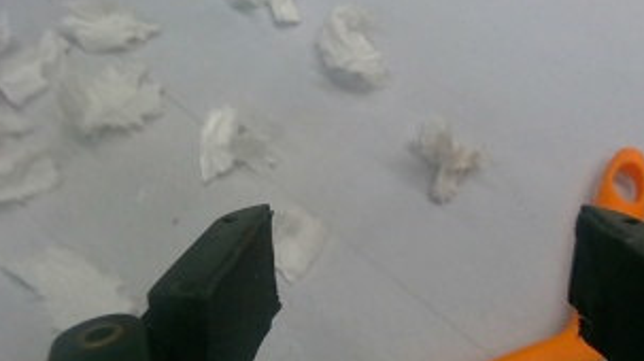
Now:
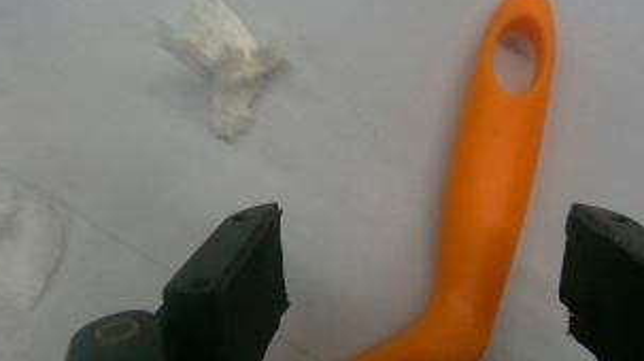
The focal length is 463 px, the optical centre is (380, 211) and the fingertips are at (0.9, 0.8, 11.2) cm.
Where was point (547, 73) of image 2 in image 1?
out of view
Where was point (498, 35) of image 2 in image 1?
[616, 169]
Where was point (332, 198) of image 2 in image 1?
[501, 249]
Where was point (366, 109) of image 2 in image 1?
[527, 201]
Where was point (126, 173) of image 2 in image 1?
[369, 210]
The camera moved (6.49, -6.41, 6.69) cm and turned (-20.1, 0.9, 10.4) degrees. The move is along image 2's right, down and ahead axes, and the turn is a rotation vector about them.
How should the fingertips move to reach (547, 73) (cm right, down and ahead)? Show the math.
Same point in image 1: out of view, so can't triangulate
Estimated depth: about 13.5 cm
Right of the camera = (x - centre x) * depth / focal length = (547 - 380) * 13.5 / 463 = 4.9 cm
Down from the camera = (y - centre y) * depth / focal length = (73 - 211) * 13.5 / 463 = -4.0 cm
Offset = (right, down, depth) - fingertips = (4.9, -4.0, 13.5) - (0.9, 0.8, 11.2) = (4.0, -4.8, 2.3) cm
Would closing now pinch that exact spot? no
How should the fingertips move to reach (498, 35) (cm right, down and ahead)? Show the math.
Same point in image 1: (616, 169)
Lens distortion: small
Corrected for the turn = (616, 169) rotated by (20.1, -0.9, -10.4) degrees = (606, -54)
Shift in x = 606 - 498 = 108 px
Pixels from centre = 606 - 380 = 226 px
Depth = (focal length * move right - pixels from centre * move ahead) / shift = (463 * 6.49 - 226 * 6.69) / 108 = (3004.87 - 1511.94) / 108 = 1492.93 / 108 = 13.8 cm
Right of the camera = (x - centre x) * depth / focal length = (498 - 380) * 13.8 / 463 = 3.5 cm
Down from the camera = (y - centre y) * depth / focal length = (35 - 211) * 13.8 / 463 = -5.2 cm
Offset = (right, down, depth) - fingertips = (3.5, -5.2, 13.8) - (0.9, 0.8, 11.2) = (2.6, -6.0, 2.6) cm
Would closing now pinch that exact spot? no
